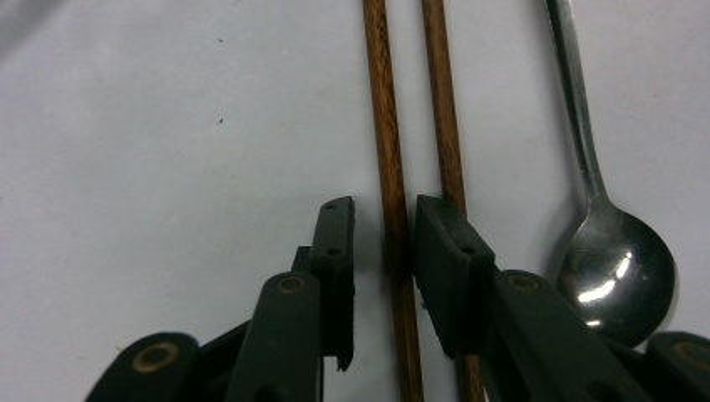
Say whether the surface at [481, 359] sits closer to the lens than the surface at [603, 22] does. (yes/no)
Yes
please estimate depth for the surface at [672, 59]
From where the picture was taken, the surface at [672, 59] is about 10.2 centimetres away.
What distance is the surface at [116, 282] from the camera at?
Seen from the camera, the surface at [116, 282] lies at a depth of 11.5 centimetres.
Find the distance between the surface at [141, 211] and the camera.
The range from the camera to the surface at [141, 211] is 11.2 centimetres.
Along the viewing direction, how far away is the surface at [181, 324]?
The z-distance from the camera to the surface at [181, 324] is 11.6 centimetres.
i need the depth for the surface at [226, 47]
The depth at the surface at [226, 47] is 10.5 centimetres.
